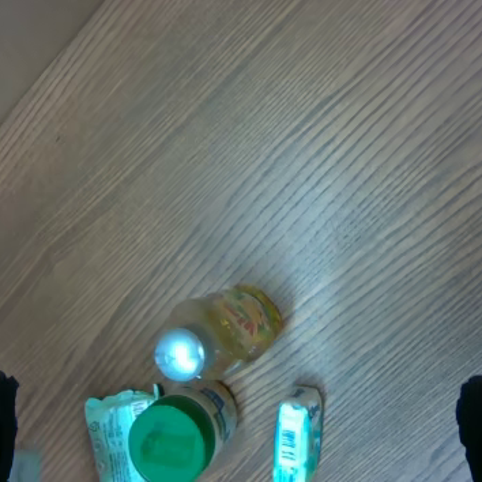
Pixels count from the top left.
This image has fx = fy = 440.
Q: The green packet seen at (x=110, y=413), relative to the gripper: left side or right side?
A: left
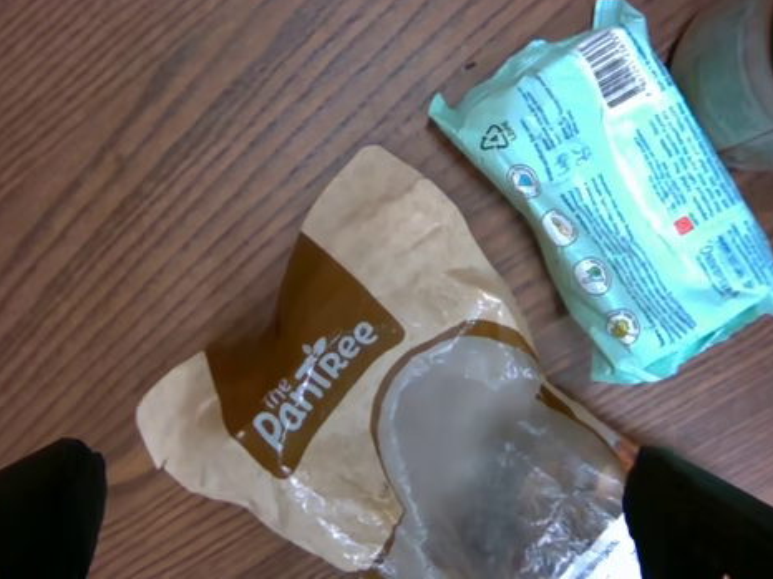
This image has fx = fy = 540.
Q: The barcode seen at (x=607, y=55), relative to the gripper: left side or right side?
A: right
